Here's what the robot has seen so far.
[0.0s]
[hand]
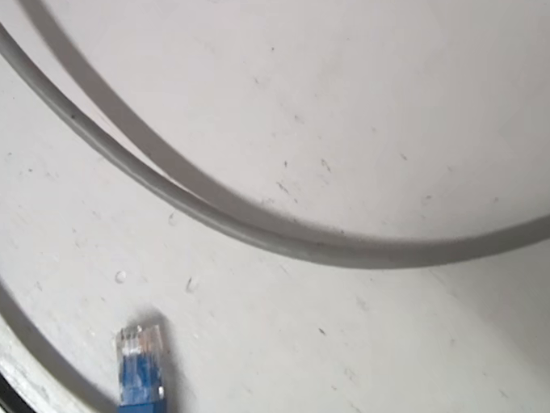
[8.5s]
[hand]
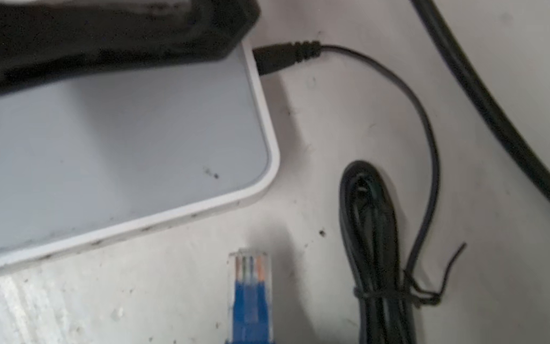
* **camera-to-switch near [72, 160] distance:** 9.4 centimeters
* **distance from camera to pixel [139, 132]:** 9.8 centimeters
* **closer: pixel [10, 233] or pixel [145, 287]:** pixel [10, 233]
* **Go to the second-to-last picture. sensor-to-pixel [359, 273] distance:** 17.5 centimeters
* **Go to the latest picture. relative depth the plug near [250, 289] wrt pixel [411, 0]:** -4.6 centimeters
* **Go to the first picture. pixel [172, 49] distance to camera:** 17.9 centimeters
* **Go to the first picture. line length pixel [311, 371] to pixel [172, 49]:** 10.8 centimeters
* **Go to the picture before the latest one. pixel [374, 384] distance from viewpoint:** 17.4 centimeters
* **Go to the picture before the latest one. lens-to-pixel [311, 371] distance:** 17.6 centimeters
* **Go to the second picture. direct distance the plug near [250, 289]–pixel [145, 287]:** 3.8 centimeters
